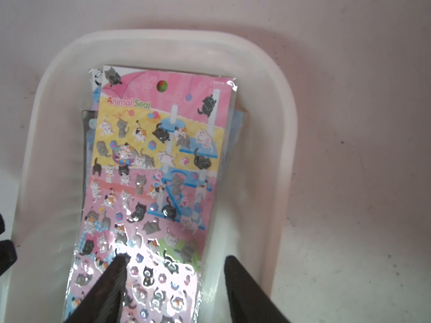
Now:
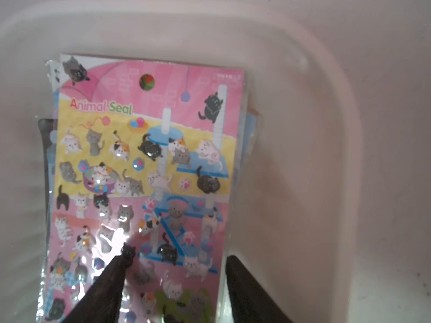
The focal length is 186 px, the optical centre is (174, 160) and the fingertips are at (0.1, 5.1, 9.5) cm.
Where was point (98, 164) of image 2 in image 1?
[123, 143]
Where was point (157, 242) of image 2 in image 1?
[162, 203]
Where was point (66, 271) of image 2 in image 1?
[96, 220]
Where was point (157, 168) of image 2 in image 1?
[165, 148]
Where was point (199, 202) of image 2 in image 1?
[194, 175]
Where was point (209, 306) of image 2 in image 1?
[197, 253]
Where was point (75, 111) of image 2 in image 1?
[110, 105]
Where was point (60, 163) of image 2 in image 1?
[97, 142]
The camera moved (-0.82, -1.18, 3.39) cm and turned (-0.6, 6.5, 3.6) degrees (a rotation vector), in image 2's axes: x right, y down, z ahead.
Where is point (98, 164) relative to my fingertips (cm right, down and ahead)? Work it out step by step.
Same point in image 1: (123, 143)
Lens distortion: small, but non-square pixels can throw off triangulation
Depth by eye ≈ 10.1 cm
Right of the camera = (x − centre x) × depth ÷ focal length = (98 − 174) × 10.1 ÷ 186 = -4.1 cm
Down from the camera = (y − centre y) × depth ÷ focal length = (164 − 160) × 10.1 ÷ 186 = 0.2 cm
Offset = (right, down, depth) − fingertips = (-4.1, 0.2, 10.1) − (0.1, 5.1, 9.5) = (-4.2, -4.9, 0.6) cm
Between the fingers? no
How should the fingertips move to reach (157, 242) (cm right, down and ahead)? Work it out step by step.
Same point in image 1: (162, 203)
Lens distortion: small
Without the rotation = (162, 203) rotated by (0.6, -6.5, -3.6) degrees = (143, 203)
Disparity in y = 203 − 242 = -39 px
Pixels from centre = 203 − 160 = 43 px
Depth = (focal length × move down − pixels from centre × move ahead) ÷ disparity = (186 × (-1.18) − 43 × 3.39) ÷ (-39) = (-219.48 − 145.77) ÷ (-39) = -365.25 ÷ (-39) = 9.4 cm
Right of the camera ≈ -0.8 cm
Down from the camera ≈ 3.8 cm
Offset = (right, down, depth) − fingertips = (-0.8, 3.8, 9.4) − (0.1, 5.1, 9.5) = (-0.9, -1.3, -0.1) cm
Between the fingers? maybe
